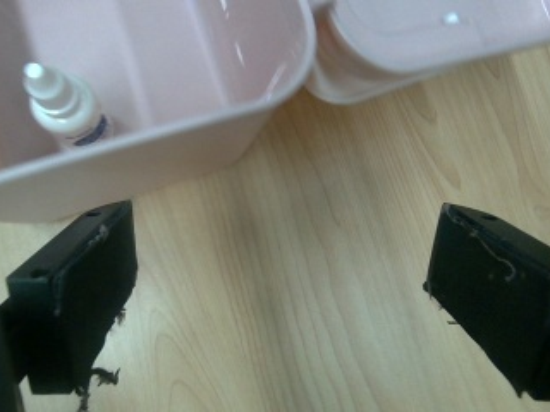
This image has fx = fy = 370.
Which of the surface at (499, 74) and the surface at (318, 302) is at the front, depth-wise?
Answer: surface at (318, 302)
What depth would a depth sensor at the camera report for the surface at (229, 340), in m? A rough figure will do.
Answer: 0.23
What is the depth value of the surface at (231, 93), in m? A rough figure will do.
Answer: 0.24
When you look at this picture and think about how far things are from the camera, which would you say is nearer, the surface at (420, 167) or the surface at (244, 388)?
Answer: surface at (244, 388)
